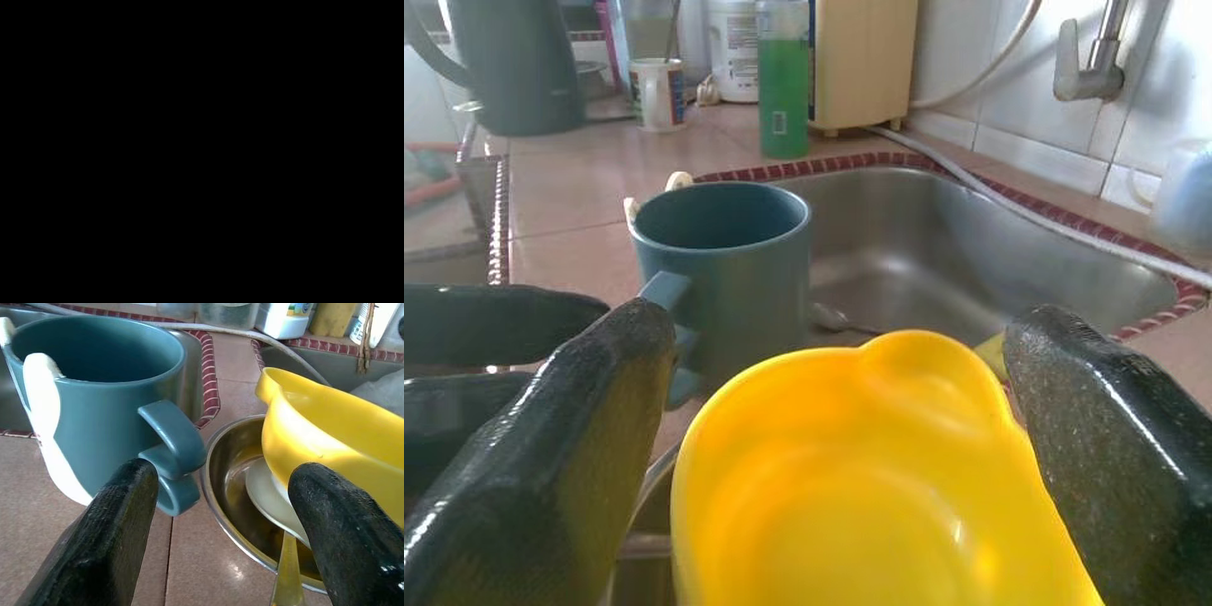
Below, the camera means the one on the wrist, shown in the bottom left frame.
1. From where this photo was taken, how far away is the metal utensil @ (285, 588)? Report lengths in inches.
4.6 in
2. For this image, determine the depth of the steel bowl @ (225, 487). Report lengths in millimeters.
183 mm
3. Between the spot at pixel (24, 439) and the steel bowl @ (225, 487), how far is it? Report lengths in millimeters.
158 mm
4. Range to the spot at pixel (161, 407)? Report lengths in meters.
0.110 m
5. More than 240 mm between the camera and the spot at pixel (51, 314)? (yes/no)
yes
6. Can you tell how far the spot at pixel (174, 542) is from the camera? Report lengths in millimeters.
160 mm
